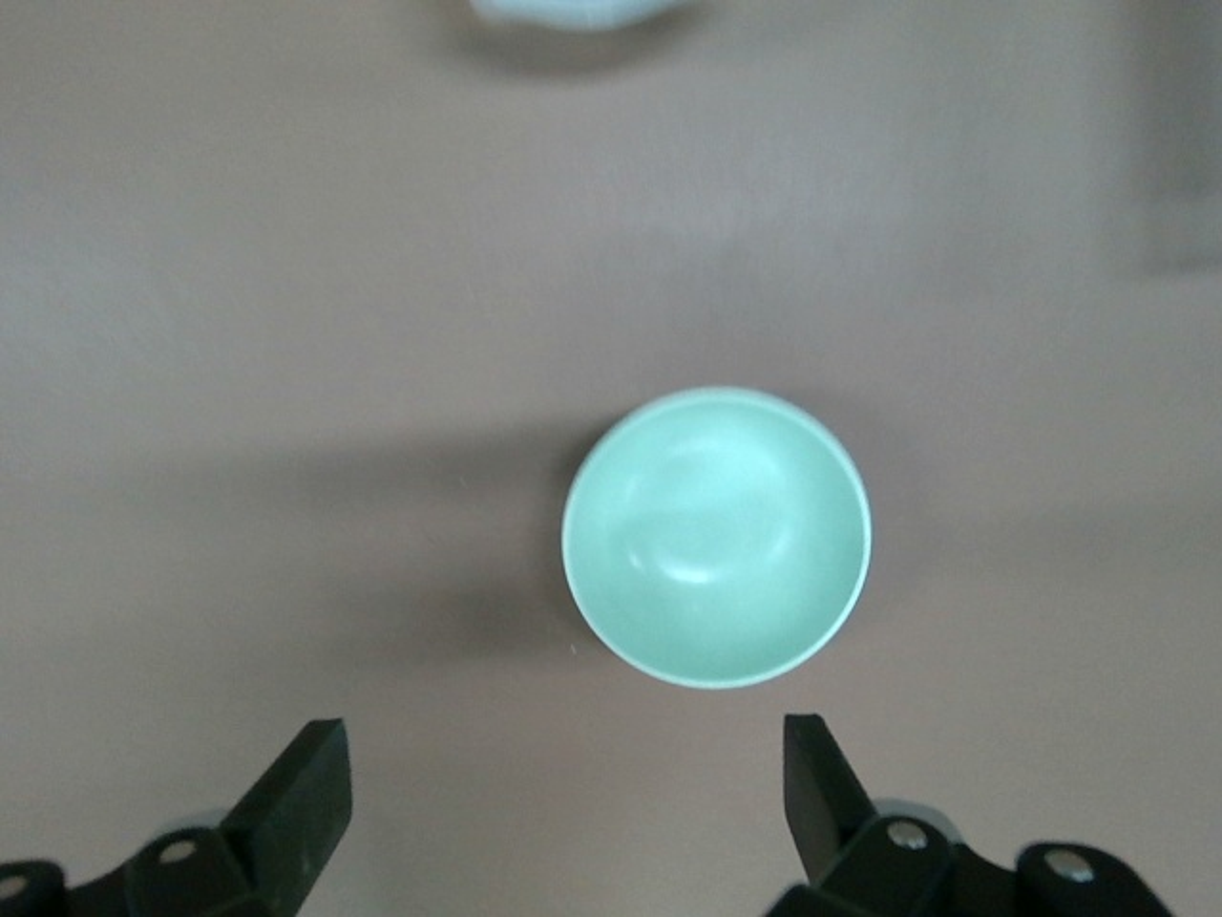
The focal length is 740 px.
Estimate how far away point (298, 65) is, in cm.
33.1
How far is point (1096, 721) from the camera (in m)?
0.38
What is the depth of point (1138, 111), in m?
0.33
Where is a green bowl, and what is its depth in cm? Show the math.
Location: (715, 539)
Edges: (562, 537), (869, 537)
Size in pixels = 869 − 562 = 307 px
Actual size ≈ 13.9 cm
Distance from the camera = focal length × actual size / size in pixels = 740 × 13.9 / 307 = 33.5 cm
